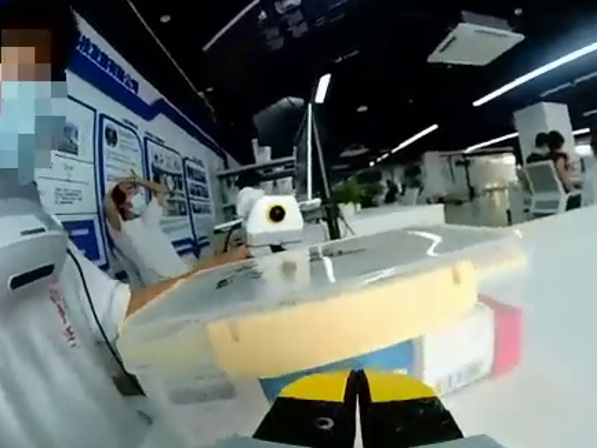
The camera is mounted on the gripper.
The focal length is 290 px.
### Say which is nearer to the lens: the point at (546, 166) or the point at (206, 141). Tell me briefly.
The point at (546, 166) is nearer.

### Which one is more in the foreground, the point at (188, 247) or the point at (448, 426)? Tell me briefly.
The point at (448, 426), it seems.

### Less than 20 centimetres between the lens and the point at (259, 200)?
no

